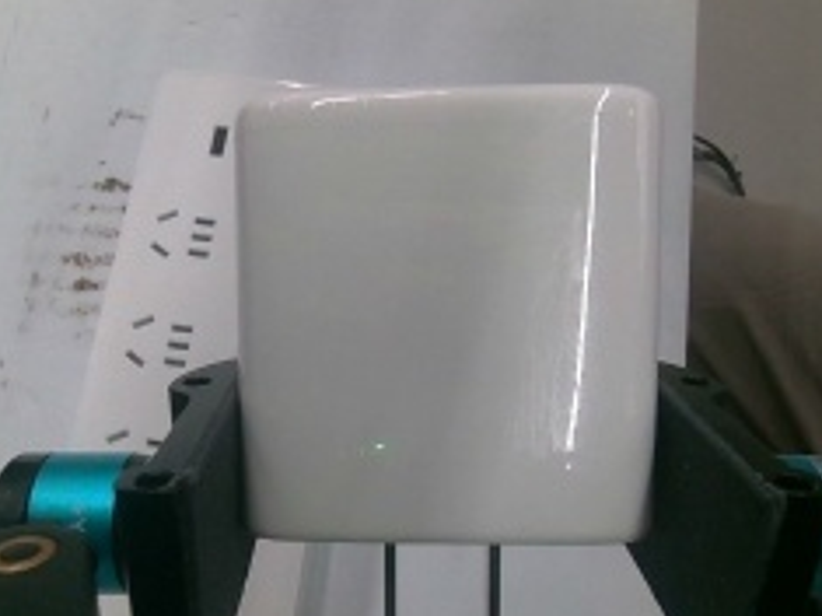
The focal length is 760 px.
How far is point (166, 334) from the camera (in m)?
0.27
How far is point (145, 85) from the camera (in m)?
0.33
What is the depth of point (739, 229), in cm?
44.9
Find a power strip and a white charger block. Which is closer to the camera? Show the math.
Power strip: at (166, 323), depth: about 26.9 cm
White charger block: at (449, 218), depth: about 9.1 cm
Comparison: 9.1 < 26.9
Closer: white charger block
